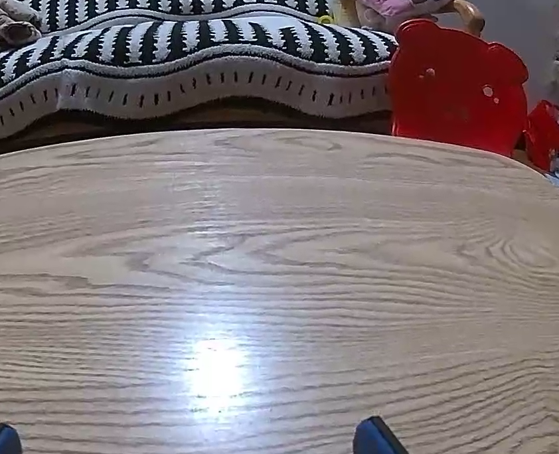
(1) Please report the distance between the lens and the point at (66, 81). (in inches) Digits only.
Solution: 31.1
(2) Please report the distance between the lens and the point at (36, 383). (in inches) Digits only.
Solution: 6.0
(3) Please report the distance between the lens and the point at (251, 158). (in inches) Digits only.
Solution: 14.0
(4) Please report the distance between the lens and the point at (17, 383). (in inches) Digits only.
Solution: 5.9
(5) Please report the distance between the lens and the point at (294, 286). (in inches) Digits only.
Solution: 8.9
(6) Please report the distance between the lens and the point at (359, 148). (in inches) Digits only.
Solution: 15.8
